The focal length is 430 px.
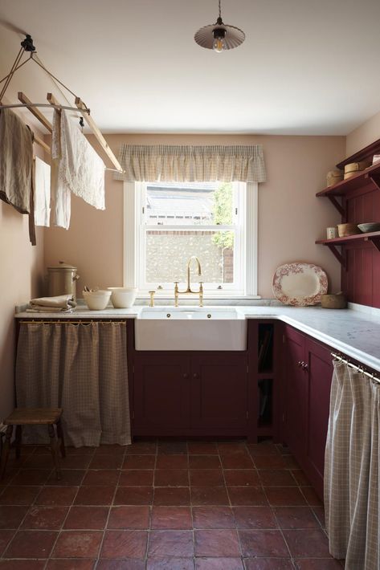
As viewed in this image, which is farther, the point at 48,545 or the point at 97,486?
the point at 97,486

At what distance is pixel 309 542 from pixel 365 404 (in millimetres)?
796

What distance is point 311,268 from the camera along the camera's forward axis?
148 inches

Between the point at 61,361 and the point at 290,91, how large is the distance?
96.4 inches

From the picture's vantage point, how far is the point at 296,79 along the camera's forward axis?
105 inches

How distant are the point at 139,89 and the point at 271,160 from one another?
1410 millimetres

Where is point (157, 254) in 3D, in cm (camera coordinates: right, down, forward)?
(-29, -27, 387)

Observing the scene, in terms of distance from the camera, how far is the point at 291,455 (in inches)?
116

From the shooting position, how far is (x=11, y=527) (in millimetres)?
2100

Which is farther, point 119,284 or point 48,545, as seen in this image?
point 119,284

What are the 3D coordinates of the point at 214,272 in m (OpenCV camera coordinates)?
(0.22, -0.11, 3.88)

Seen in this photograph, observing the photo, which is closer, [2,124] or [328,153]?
[2,124]

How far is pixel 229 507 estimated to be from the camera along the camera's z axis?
229 cm

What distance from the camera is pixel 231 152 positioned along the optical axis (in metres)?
3.72

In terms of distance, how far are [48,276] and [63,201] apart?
42.7 inches

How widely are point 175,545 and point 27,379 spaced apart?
162 cm

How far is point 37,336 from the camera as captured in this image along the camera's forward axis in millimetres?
3066

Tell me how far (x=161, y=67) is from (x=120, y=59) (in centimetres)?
24

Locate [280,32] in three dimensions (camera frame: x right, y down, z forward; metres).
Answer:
(0.46, -1.27, 2.17)

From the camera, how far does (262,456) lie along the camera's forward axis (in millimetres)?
2918

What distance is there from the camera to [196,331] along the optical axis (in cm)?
309

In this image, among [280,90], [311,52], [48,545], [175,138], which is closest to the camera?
[48,545]

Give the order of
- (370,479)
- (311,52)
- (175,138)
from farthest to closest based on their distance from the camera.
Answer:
(175,138), (311,52), (370,479)
